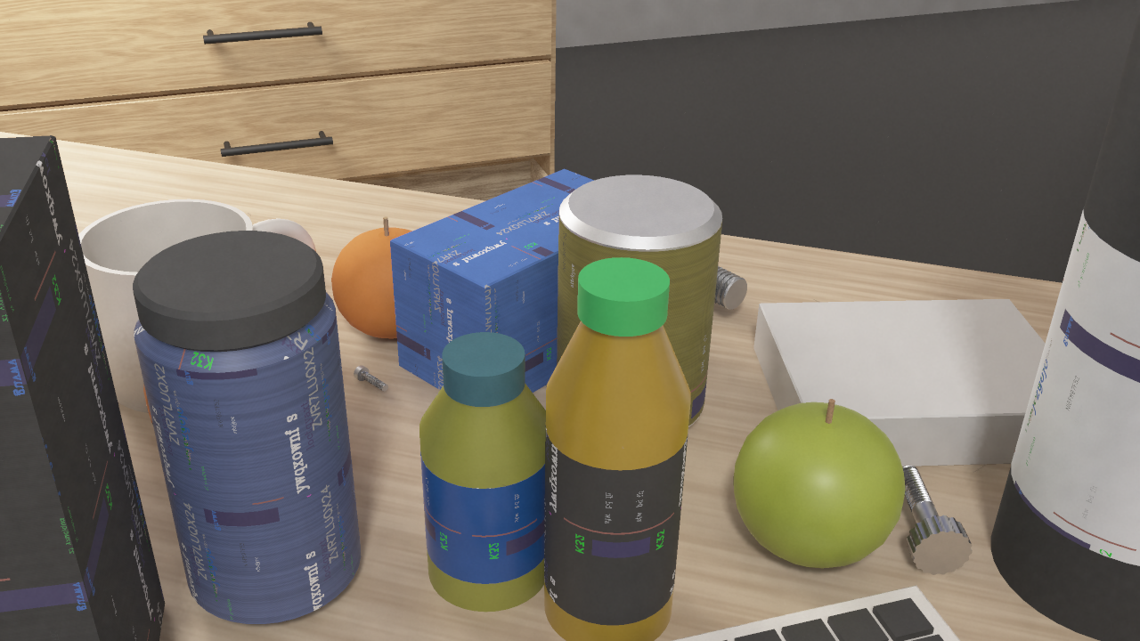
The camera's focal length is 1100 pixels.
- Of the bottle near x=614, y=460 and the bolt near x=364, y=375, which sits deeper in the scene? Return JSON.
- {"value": "bolt"}
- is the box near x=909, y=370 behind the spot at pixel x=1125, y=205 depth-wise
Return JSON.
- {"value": true}
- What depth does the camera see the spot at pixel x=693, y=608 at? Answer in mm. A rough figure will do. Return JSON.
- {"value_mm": 437}
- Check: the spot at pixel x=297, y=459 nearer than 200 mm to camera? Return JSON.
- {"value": false}
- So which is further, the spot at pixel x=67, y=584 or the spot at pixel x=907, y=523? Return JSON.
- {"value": "spot at pixel x=907, y=523"}
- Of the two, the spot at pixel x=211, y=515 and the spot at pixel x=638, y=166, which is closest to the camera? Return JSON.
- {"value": "spot at pixel x=211, y=515"}
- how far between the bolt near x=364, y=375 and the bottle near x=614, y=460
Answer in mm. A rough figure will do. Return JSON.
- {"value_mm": 230}
